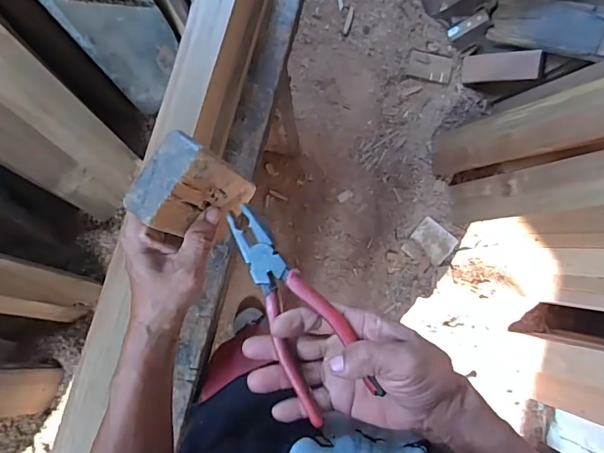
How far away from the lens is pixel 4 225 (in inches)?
40.68

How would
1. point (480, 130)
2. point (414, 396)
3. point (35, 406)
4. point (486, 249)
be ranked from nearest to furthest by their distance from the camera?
1. point (414, 396)
2. point (35, 406)
3. point (480, 130)
4. point (486, 249)

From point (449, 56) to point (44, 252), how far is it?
1230 millimetres

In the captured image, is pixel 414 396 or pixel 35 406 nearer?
pixel 414 396

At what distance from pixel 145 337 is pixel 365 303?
103.3 cm

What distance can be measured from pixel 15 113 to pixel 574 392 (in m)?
1.45

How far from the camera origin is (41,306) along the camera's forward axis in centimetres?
108.4

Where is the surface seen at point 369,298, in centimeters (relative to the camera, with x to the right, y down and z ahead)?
(19.9, 21.2, 139.6)

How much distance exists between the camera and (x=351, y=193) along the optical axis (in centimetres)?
144.1

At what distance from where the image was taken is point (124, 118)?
125.7 centimetres

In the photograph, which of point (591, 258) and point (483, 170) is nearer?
point (591, 258)

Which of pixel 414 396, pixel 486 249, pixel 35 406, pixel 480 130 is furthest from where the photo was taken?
pixel 486 249

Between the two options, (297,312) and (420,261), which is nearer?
(297,312)

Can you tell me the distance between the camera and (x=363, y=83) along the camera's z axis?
1.44 metres

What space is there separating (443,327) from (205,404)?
0.87m

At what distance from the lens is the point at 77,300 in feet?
3.80

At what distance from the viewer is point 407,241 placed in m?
1.43

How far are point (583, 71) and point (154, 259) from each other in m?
1.20

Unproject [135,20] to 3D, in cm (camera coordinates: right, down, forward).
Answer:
(-38.2, -47.2, 109.2)

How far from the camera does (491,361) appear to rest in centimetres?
137.3

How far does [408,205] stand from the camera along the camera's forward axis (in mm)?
1440

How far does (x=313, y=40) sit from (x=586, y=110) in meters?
0.77

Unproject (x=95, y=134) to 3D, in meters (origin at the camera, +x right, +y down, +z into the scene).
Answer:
(-0.455, -0.202, 1.047)
